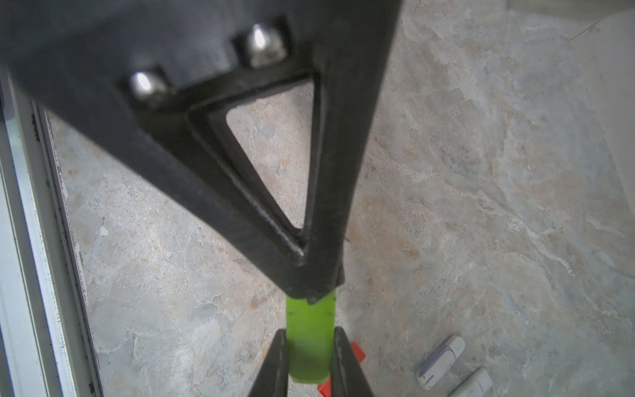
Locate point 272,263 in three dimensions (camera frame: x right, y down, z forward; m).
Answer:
(-0.011, 0.015, 0.065)

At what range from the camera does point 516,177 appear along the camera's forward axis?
306 mm

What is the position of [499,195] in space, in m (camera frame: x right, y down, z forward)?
(0.255, -0.019, 0.297)

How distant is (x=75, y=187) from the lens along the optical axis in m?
0.20

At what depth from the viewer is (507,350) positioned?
27.1 cm

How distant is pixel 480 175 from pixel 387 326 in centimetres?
22.0

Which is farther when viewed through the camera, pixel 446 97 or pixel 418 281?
pixel 446 97

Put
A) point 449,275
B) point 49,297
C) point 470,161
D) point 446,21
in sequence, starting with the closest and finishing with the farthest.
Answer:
1. point 49,297
2. point 449,275
3. point 470,161
4. point 446,21

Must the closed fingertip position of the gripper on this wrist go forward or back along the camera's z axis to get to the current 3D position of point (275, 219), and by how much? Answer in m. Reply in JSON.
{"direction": "back", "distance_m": 0.028}

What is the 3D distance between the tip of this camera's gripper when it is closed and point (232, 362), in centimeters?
15.8

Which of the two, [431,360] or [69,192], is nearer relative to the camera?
[69,192]

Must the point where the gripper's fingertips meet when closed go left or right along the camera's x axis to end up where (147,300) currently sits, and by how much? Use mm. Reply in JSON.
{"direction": "left", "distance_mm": 147}

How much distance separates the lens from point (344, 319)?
236mm

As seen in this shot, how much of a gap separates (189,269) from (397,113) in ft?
0.95

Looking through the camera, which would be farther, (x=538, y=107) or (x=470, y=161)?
(x=538, y=107)

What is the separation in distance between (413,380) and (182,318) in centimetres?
24.8

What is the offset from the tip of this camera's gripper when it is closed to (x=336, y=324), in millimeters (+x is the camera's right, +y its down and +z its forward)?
(29, 61, 137)

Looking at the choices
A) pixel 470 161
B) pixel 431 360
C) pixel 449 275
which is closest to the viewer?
pixel 431 360

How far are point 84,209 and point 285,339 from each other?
0.768ft

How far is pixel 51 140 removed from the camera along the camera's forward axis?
0.671 ft

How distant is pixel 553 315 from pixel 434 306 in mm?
179

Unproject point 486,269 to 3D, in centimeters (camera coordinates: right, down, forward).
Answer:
(22.4, 6.9, 27.9)

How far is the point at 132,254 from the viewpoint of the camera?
0.20 metres

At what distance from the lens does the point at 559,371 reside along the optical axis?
0.28m

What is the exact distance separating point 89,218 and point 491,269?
1.449 feet

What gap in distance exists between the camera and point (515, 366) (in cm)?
27.1

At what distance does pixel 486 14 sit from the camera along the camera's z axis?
1.089 ft
